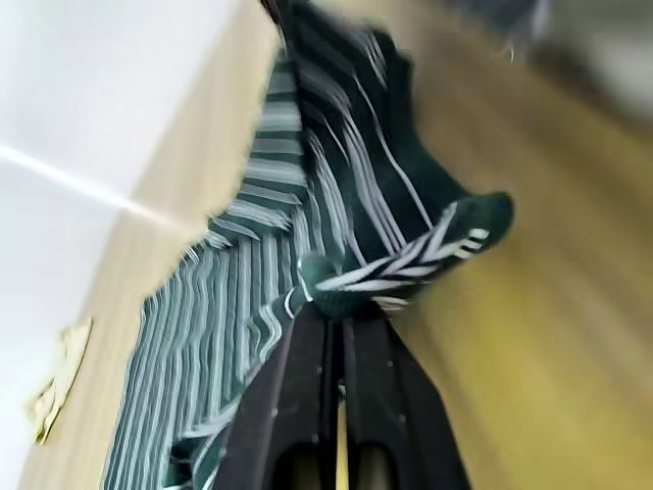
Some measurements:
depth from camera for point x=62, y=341 66 cm
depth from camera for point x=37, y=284 72 cm
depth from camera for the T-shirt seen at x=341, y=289 8 cm
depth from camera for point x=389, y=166 17 cm
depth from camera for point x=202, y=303 28 cm
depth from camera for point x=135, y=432 29 cm
